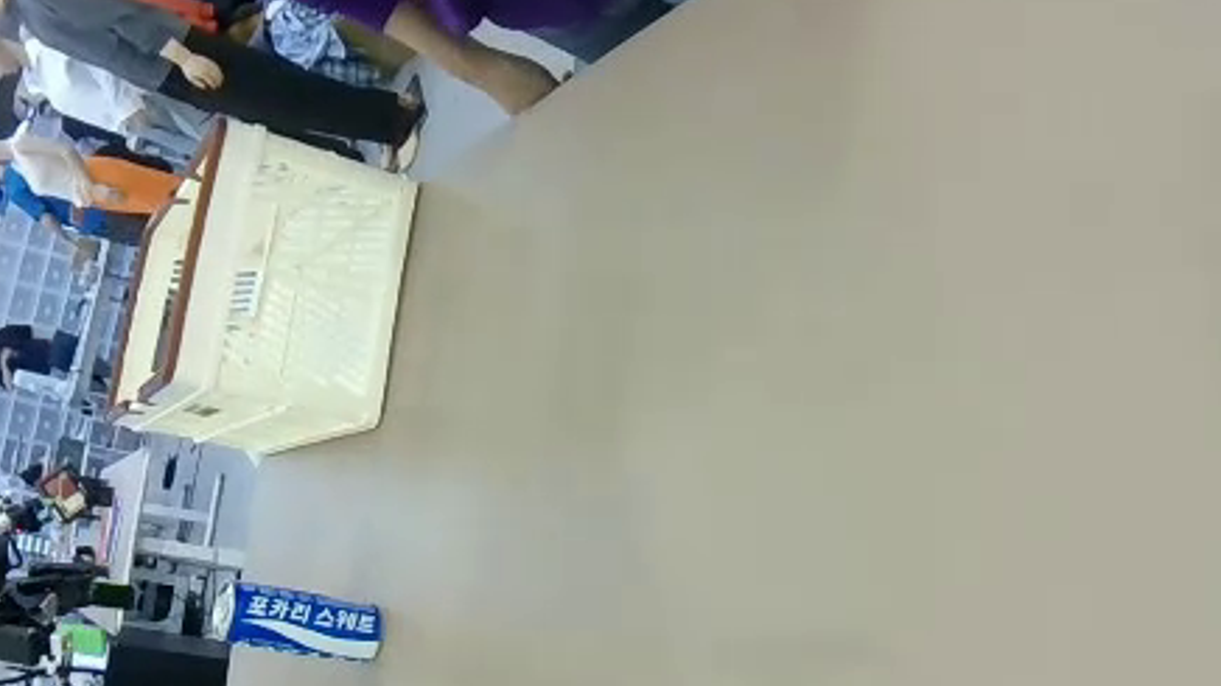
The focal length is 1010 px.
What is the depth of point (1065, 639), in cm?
32.2
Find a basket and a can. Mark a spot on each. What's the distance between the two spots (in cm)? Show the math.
Basket: at (275, 281), depth ≈ 88.1 cm
Can: at (309, 623), depth ≈ 82.1 cm
Difference across the image ≈ 29.7 cm
Depth difference = 88.1 − 82.1 = 6.0 cm
Straight-line distance = √(difference across the image² + depth difference²) = √(29.7² + 6.0²) = 30.3 cm
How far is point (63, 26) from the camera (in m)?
2.998
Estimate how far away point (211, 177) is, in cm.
86.2
